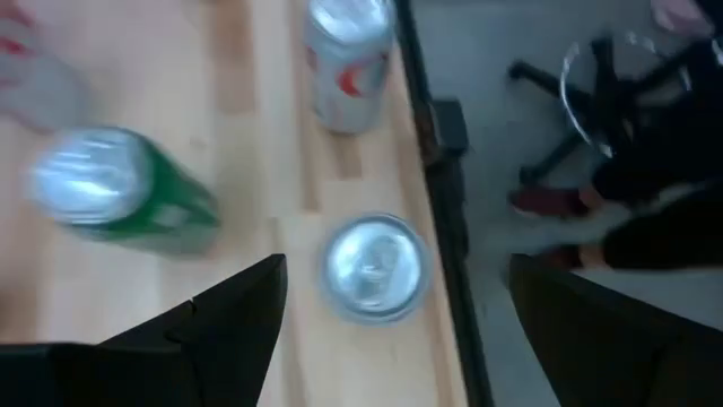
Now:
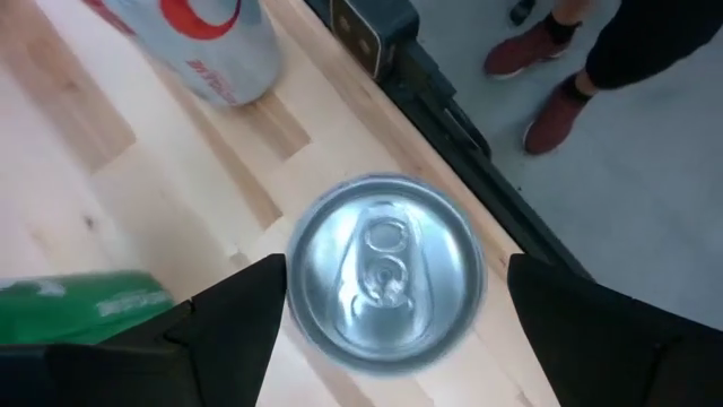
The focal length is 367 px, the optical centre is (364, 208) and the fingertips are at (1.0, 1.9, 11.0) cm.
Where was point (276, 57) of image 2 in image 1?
[373, 118]
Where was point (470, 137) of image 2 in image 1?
[461, 235]
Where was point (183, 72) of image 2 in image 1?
[319, 98]
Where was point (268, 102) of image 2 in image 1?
[350, 139]
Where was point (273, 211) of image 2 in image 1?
[314, 206]
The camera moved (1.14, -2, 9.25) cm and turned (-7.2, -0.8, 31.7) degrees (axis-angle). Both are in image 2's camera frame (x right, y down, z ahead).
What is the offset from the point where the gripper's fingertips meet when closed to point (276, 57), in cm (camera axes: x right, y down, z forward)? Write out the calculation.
Same point in image 1: (373, 118)
Lens distortion: small
Corrected for the turn = (373, 118) rotated by (7.2, 0.8, -31.7) degrees = (315, 77)
Parallax in x = 315 − 276 = 39 px
Pixels from centre = 315 − 364 = -49 px
Depth = (focal length × move right − pixels from centre × move ahead) / parallax = (367 × 1.14 − (-49) × 9.25) / 39 = (418.38 − (-453.25)) / 39 = 871.63 / 39 = 22.3 cm
Right of the camera = (x − centre x) × depth / focal length = (276 − 364) × 22.3 / 367 = -5.3 cm
Down from the camera = (y − centre y) × depth / focal length = (57 − 208) × 22.3 / 367 = -9.2 cm
From the fingertips = (right, down, depth) − fingertips = (-5.3, -9.2, 22.3) − (1.0, 1.9, 11.0) = (-6.3, -11.1, 11.3) cm
Between the fingers? no
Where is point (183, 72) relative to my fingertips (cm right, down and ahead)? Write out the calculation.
Same point in image 1: (319, 98)
Lens distortion: small
Corrected for the turn = (319, 98) rotated by (7.2, 0.8, -31.7) degrees = (256, 89)
Parallax in x = 256 − 183 = 73 px
Pixels from centre = 256 − 364 = -108 px
Depth = (focal length × move right − pixels from centre × move ahead) / parallax = (367 × 1.14 − (-108) × 9.25) / 73 = (418.38 − (-999)) / 73 = 1417.38 / 73 = 19.4 cm
Right of the camera = (x − centre x) × depth / focal length = (183 − 364) × 19.4 / 367 = -9.6 cm
Down from the camera = (y − centre y) × depth / focal length = (72 − 208) × 19.4 / 367 = -7.2 cm
From the fingertips = (right, down, depth) − fingertips = (-9.6, -7.2, 19.4) − (1.0, 1.9, 11.0) = (-10.6, -9.1, 8.4) cm
Between the fingers? no
